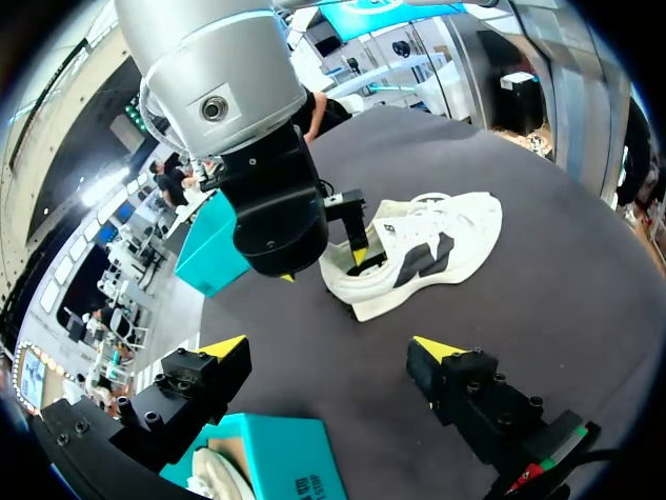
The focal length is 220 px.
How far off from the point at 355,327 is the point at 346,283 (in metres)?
0.090

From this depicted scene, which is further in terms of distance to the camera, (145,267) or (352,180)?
(145,267)

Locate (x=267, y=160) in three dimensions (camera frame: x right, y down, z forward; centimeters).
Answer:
(-4.4, -6.1, 13.8)

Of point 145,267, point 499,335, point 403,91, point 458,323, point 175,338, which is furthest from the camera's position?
point 145,267

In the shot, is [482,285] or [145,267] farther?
[145,267]

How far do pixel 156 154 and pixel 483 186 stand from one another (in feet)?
22.801

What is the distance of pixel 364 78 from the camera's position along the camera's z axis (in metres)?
1.794

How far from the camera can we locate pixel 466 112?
1520 millimetres

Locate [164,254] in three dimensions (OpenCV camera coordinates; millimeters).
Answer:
(-4152, 74, 4357)

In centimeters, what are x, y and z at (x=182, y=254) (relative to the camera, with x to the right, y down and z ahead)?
(-45.8, 1.0, 56.8)

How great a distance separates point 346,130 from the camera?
883 millimetres

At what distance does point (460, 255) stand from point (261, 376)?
37.8 cm

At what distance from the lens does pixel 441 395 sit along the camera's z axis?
0.208 feet

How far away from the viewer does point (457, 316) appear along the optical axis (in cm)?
25.3

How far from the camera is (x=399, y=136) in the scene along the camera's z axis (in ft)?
2.035

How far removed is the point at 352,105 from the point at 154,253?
221.72 inches

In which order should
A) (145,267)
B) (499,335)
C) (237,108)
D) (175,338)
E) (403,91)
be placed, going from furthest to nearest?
1. (145,267)
2. (403,91)
3. (175,338)
4. (499,335)
5. (237,108)

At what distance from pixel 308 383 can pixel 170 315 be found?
10.996ft

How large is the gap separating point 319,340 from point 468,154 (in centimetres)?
51.4

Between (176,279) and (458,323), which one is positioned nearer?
(458,323)

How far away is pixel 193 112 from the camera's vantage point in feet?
0.288

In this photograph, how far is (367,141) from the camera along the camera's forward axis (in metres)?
0.704

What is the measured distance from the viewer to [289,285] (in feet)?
1.474
